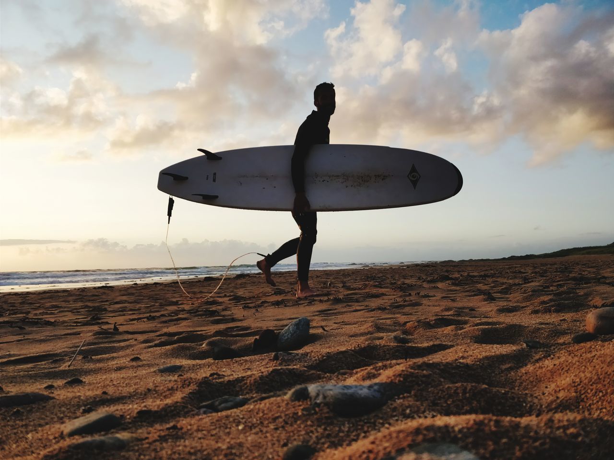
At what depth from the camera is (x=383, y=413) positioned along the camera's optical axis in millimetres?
1171

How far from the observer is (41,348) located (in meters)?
2.90

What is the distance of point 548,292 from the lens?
12.8ft

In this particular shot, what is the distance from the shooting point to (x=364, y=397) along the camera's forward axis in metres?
1.21

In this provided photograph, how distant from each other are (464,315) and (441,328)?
0.62 metres

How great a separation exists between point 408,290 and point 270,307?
1839mm

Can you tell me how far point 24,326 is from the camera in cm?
404

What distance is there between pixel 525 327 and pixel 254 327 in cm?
182

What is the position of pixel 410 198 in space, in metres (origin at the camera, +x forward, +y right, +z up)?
(5.32, 1.32, 0.41)

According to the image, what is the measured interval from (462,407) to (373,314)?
2.18m

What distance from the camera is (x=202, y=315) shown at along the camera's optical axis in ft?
13.5

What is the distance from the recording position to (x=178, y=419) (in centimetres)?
128

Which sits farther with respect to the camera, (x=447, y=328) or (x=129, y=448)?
(x=447, y=328)

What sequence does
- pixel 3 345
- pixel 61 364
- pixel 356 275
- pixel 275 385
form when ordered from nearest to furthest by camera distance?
1. pixel 275 385
2. pixel 61 364
3. pixel 3 345
4. pixel 356 275

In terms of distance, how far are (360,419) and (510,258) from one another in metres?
25.1

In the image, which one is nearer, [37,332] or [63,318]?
[37,332]

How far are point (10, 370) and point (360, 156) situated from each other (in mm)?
4268

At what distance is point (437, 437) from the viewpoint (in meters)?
0.92

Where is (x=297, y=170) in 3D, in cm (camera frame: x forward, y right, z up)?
(484, -11, 69)

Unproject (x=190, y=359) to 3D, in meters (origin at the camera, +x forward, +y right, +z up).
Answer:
(2.30, -0.64, -0.71)

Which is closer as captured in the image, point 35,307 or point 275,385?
point 275,385

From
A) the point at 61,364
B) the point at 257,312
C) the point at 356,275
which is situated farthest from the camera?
the point at 356,275

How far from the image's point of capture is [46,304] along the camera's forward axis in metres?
6.45
